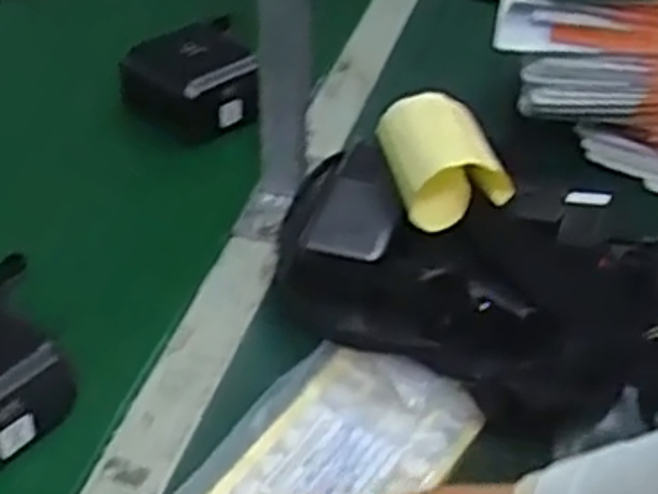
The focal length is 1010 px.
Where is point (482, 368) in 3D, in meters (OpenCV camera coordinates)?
(0.085, 0.067, 0.551)

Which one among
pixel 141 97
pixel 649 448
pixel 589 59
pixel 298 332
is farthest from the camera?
pixel 141 97

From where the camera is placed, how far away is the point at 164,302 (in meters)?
0.867

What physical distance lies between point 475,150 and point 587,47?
0.473 ft

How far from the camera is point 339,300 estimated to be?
0.593 meters

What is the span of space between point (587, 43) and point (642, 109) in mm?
65

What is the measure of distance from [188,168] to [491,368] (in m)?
0.356

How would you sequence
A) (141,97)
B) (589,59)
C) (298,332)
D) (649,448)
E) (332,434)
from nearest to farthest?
(649,448), (332,434), (298,332), (589,59), (141,97)

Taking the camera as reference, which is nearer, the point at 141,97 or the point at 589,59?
the point at 589,59

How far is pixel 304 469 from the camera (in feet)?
1.727

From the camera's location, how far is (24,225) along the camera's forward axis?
0.842 m

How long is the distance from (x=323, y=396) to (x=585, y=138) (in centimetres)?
31.1

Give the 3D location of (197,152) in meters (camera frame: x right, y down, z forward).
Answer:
(-0.104, -0.075, 0.805)

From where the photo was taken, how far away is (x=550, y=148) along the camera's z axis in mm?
756

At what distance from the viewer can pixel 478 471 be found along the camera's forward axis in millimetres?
551

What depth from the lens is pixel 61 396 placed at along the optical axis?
0.541 m

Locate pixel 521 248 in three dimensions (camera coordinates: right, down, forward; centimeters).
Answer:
(11.3, 0.1, 58.8)

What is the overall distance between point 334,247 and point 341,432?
121 millimetres

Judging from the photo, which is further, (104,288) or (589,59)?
(104,288)

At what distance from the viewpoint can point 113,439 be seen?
55.7cm

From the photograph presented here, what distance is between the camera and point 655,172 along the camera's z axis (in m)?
0.746

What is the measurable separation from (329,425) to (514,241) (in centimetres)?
15.4
